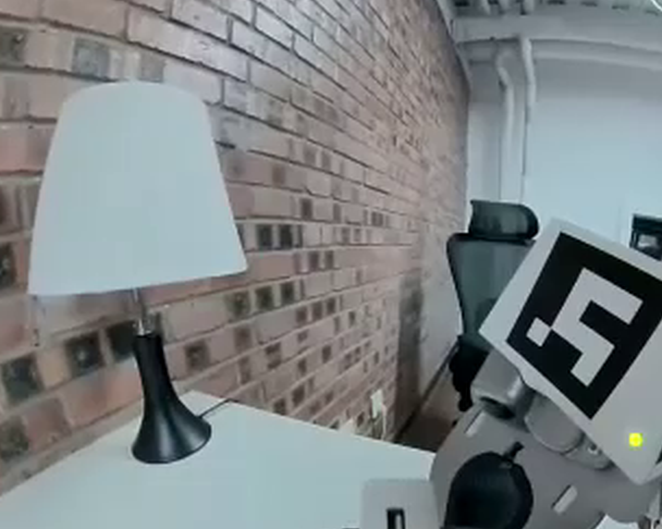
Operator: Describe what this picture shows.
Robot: A lamp with a pale shade and a black base stands on a white table beside a brick wall, with a dark office chair in the background and a gripper carrying a black-and-white square marker at the right.
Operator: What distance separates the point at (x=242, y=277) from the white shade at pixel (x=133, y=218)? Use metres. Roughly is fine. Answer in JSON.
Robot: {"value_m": 0.36}
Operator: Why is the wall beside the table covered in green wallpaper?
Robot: The wall isn't covered in green wallpaper; it's bare brick.
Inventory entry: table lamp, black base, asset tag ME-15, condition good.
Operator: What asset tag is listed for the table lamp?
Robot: The table lamp's asset tag is ME-15.
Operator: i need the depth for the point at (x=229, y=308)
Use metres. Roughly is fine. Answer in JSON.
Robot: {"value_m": 0.57}
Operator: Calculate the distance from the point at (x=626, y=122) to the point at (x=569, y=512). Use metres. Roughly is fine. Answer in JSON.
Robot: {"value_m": 3.16}
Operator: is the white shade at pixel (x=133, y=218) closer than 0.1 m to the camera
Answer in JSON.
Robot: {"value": false}
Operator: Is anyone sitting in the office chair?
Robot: No, it's empty.
